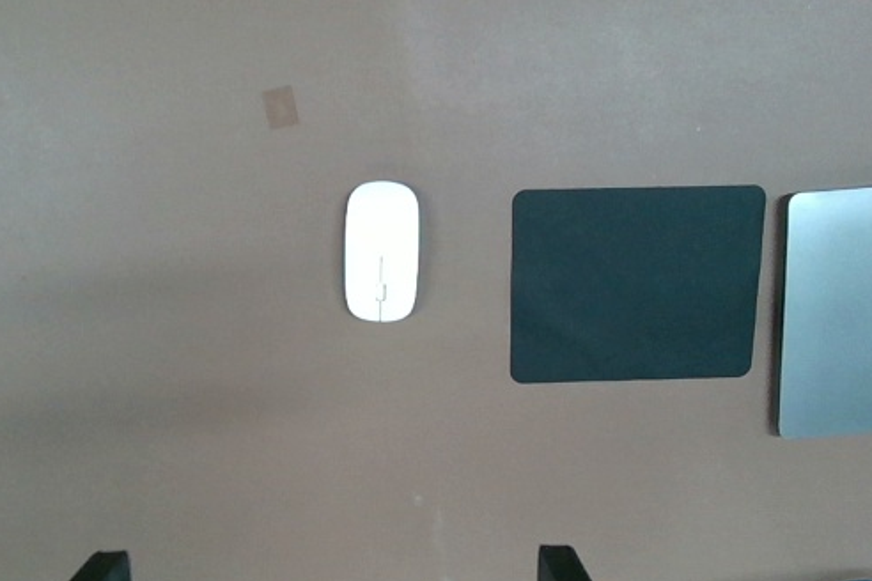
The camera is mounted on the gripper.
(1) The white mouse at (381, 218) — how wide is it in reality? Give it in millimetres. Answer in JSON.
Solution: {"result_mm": 59}
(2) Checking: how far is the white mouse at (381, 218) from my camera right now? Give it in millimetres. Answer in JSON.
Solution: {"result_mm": 538}
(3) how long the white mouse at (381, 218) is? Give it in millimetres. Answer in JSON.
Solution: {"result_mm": 112}
